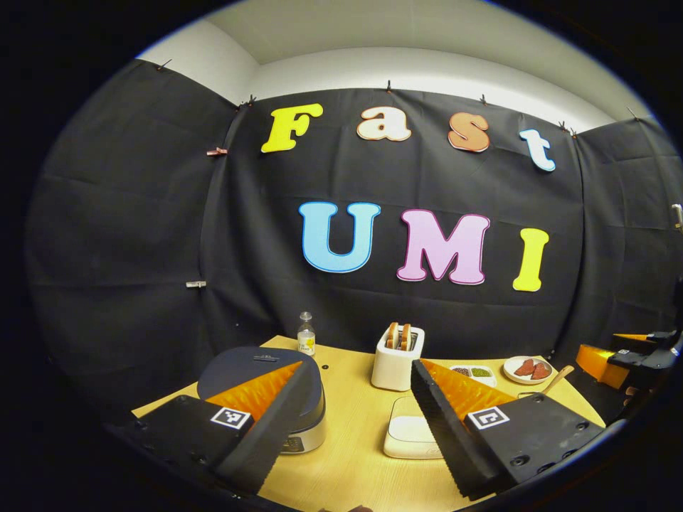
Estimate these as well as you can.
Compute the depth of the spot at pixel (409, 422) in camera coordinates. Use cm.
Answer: The depth is 36.9 cm.
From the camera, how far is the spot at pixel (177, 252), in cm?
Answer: Roughly 82.0 cm.
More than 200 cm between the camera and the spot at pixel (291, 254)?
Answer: no
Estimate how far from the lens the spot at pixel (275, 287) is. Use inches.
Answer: 36.5 in or so.
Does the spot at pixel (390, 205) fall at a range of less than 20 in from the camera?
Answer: no
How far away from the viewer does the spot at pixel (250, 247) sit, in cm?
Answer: 95.7 cm.
